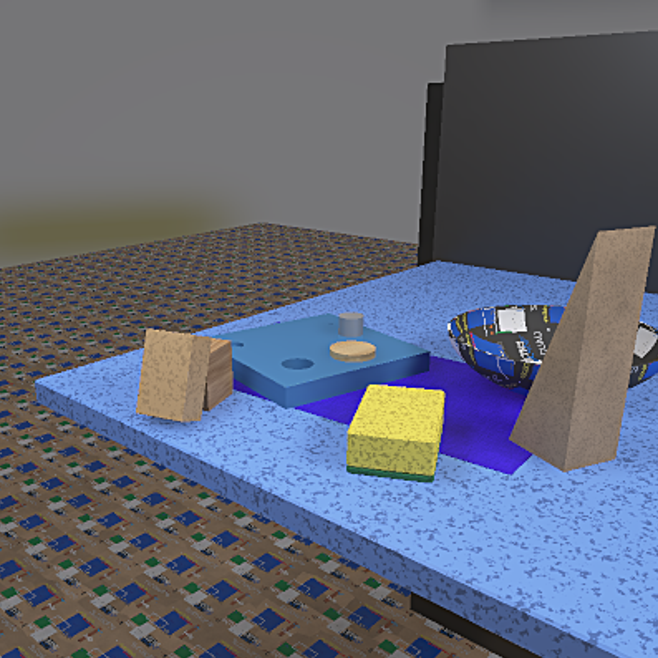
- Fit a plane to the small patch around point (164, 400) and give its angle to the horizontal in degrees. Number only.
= 70
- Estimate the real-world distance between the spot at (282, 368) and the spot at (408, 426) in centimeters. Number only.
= 21
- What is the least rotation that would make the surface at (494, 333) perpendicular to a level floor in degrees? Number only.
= 45
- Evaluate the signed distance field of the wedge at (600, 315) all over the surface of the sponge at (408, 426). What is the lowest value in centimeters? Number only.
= 6
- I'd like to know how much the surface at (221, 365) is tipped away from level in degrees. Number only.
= 90
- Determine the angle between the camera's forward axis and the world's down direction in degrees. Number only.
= 73
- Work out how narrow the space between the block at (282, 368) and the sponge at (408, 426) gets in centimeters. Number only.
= 7
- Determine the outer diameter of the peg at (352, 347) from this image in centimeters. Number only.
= 5
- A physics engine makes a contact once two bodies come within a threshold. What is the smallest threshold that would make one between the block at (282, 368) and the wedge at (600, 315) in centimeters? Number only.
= 17
